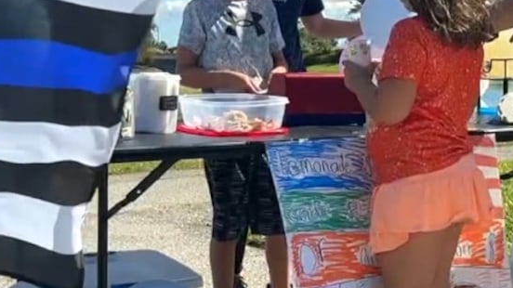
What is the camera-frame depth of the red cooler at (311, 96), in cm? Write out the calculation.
Edges: (269, 93), (351, 92)
Actual size parallel to the image plane ~ 27.5 cm
Size in pixels = sqrt((351 - 269)**2 + (93 - 92)**2) = 82 px
Focal length ~ 1040 px
Depth = focal length * actual size / size in pixels = 1040 * 27.5 / 82 = 348.8 cm
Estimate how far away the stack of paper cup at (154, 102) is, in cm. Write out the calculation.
Edges: (154, 71), (154, 133)
Actual size parallel to the image plane ~ 19.2 cm
Size in pixels = 133 - 71 = 62 px
Depth = focal length * actual size / size in pixels = 1040 * 19.2 / 62 = 322.1 cm
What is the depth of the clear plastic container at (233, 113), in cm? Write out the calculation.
Edges: (180, 113), (285, 113)
Actual size parallel to the image plane ~ 32.6 cm
Size in pixels = 285 - 180 = 105 px
Depth = focal length * actual size / size in pixels = 1040 * 32.6 / 105 = 322.9 cm
